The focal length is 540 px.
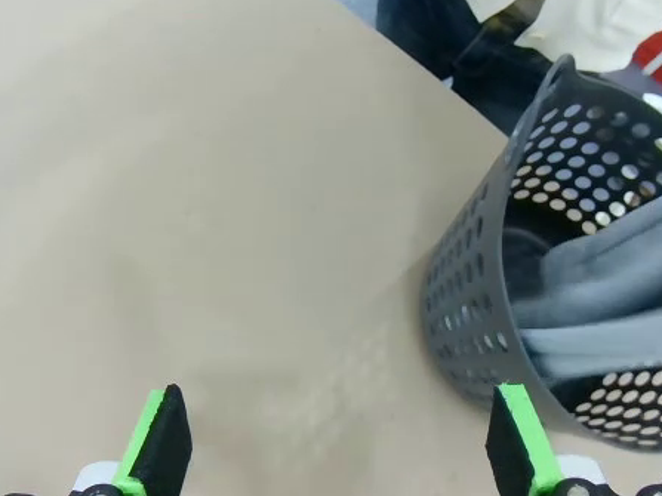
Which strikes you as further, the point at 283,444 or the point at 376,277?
the point at 376,277

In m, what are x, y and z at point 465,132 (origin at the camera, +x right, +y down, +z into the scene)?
(0.140, -0.120, 0.540)

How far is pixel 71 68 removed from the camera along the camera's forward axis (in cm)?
47.8

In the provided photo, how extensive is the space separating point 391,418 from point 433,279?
12.5cm

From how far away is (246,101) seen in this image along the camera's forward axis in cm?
50.2

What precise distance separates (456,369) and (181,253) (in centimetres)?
24.8

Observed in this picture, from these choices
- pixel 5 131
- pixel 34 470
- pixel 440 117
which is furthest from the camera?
pixel 440 117

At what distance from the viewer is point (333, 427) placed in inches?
17.07

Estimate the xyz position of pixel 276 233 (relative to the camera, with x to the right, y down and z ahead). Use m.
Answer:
(-0.048, -0.013, 0.471)

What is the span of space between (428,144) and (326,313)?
7.90 inches

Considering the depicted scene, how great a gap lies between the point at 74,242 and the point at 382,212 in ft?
0.918

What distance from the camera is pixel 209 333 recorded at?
43.6cm

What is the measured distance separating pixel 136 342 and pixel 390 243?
9.42 inches

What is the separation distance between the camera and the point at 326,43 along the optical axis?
539mm

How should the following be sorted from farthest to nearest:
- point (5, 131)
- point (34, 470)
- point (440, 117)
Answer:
point (440, 117), point (5, 131), point (34, 470)

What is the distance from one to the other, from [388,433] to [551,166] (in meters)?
0.270

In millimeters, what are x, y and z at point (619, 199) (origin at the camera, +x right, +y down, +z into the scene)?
(261, -45, 438)

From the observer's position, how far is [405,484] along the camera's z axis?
430 millimetres

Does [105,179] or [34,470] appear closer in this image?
[34,470]

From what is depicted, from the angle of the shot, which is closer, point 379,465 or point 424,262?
point 379,465

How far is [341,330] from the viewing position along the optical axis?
45.8cm

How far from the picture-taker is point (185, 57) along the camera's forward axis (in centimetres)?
50.4

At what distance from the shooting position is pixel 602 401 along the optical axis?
444 mm
